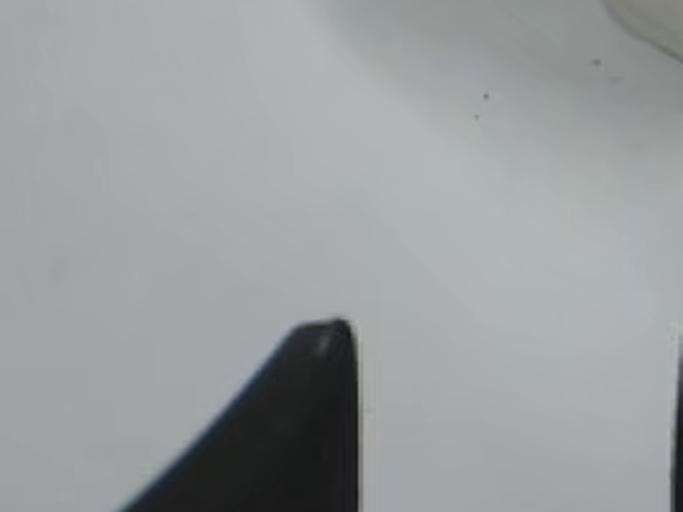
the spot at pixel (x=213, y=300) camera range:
0.422 metres
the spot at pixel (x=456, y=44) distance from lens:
0.466 metres
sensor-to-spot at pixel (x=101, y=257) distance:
0.440 metres
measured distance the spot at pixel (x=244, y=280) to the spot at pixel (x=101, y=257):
0.051 metres
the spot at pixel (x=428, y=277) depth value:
0.413 metres
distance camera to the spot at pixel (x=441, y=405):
0.387 metres
